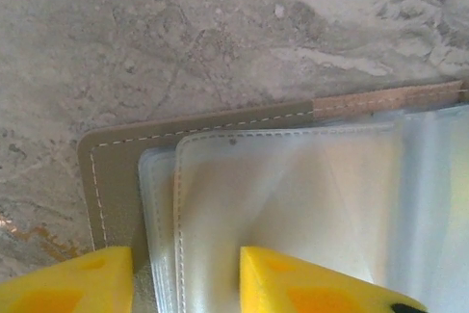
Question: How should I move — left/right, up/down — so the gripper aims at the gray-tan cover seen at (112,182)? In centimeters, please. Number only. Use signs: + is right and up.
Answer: (-1.8, +1.9)

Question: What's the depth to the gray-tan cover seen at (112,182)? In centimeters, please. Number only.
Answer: 9.3

